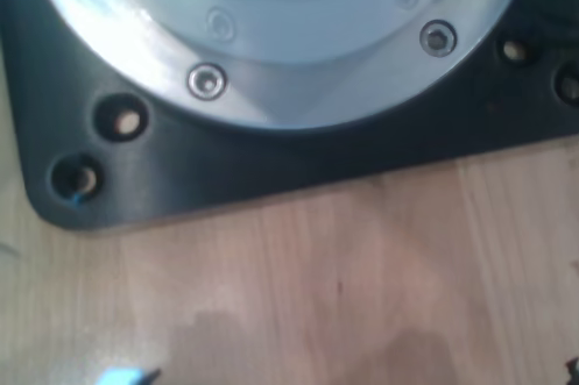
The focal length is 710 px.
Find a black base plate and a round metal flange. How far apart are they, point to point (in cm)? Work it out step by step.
Black base plate: at (188, 163), depth ~ 16.9 cm
Round metal flange: at (317, 43), depth ~ 11.9 cm
Offset across the image ~ 3.9 cm
Depth offset = 16.9 - 11.9 = 5.0 cm
Total distance = sqrt(offset across the image**2 + depth offset**2) = sqrt(3.9**2 + 5.0**2) = 6.3 cm
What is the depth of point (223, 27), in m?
0.11
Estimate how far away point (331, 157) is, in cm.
15.9
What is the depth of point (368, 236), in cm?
17.4
